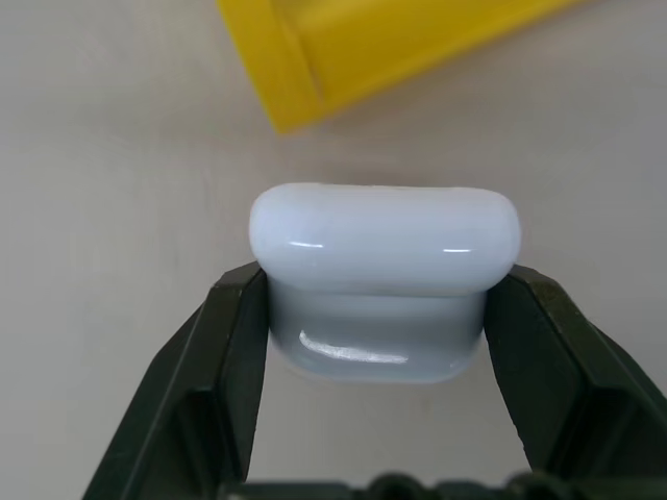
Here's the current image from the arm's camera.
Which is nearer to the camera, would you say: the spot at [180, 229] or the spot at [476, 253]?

spot at [476, 253]

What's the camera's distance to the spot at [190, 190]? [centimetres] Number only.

12.4

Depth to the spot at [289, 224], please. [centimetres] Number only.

7.7

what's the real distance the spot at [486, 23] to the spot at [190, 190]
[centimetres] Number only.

9.2

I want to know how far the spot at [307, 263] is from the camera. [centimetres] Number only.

7.6

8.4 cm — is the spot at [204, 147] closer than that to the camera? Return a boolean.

False

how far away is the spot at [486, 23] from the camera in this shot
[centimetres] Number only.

9.5

